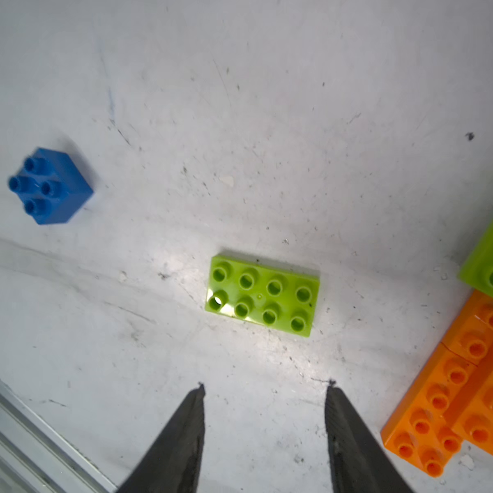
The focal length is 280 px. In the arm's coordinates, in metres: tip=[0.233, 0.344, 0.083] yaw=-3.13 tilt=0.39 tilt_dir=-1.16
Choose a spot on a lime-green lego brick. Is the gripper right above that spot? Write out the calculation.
Lime-green lego brick: pixel (255, 293)
Where the gripper would land: (286, 333)
Gap right in the image ≈ -0.018 m
Gap up in the image ≈ 0.020 m
Image right, in the arm's axes = (cos(yaw), sin(yaw)) = (cos(-3.13), sin(-3.13)) = (-1.000, -0.012)
Image up, in the arm's axes = (-sin(yaw), cos(yaw)) = (0.012, -1.000)
Move = gap right * image right + gap up * image up = -0.018 * (-1.000, -0.012) + 0.020 * (0.012, -1.000) = (0.018, -0.020) m
Goal = tip + move = (0.233, 0.344) + (0.018, -0.020) = (0.251, 0.324) m
Distance to move = sqrt(0.018^2 + (-0.020)^2) = 0.027 m
Lined up (within 0.02 m)? 0.027 >= 0.02, so no
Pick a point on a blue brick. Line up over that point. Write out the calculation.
Blue brick: pixel (49, 185)
Where the gripper would land: (286, 333)
Gap right in the image ≈ -0.141 m
Gap up in the image ≈ 0.077 m
Image right, in the arm's axes = (cos(yaw), sin(yaw)) = (cos(-3.13), sin(-3.13)) = (-1.000, -0.012)
Image up, in the arm's axes = (-sin(yaw), cos(yaw)) = (0.012, -1.000)
Move = gap right * image right + gap up * image up = -0.141 * (-1.000, -0.012) + 0.077 * (0.012, -1.000) = (0.142, -0.075) m
Goal = tip + move = (0.233, 0.344) + (0.142, -0.075) = (0.375, 0.269) m
Distance to move = sqrt(0.142^2 + (-0.075)^2) = 0.161 m
Lined up to begin with (within 0.02 m)? 0.161 >= 0.02, so no
